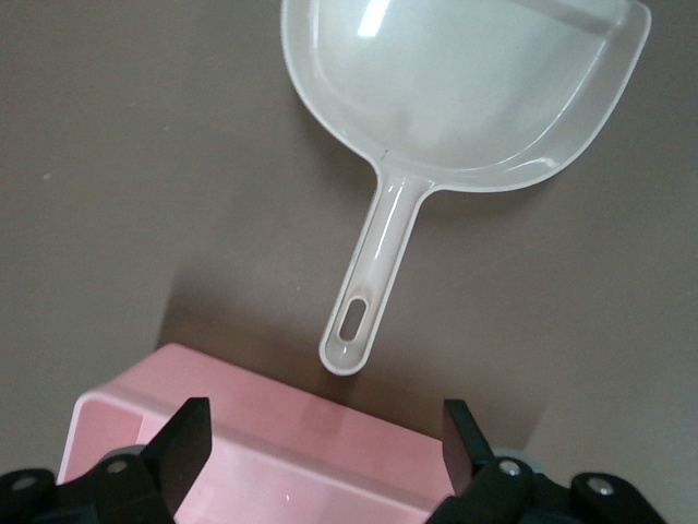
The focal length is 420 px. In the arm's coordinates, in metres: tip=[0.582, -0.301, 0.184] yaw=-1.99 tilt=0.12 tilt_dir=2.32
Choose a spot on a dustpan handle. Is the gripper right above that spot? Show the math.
Dustpan handle: pixel (357, 333)
Spot straight below the gripper: (343, 333)
Gap right in the image ≈ 0.009 m
Gap up in the image ≈ -0.003 m
Image right, in the arm's axes = (cos(yaw), sin(yaw)) = (cos(-1.99), sin(-1.99)) = (-0.407, -0.913)
Image up, in the arm's axes = (-sin(yaw), cos(yaw)) = (0.913, -0.407)
Move = gap right * image right + gap up * image up = 0.009 * (-0.407, -0.913) + (-0.003) * (0.913, -0.407) = (-0.006, -0.007) m
Goal = tip + move = (0.582, -0.301) + (-0.006, -0.007) = (0.576, -0.308) m
Distance to move = sqrt((-0.006)^2 + (-0.007)^2) = 0.009 m
Lined up (within 0.02 m)? 0.009 < 0.02, so yes
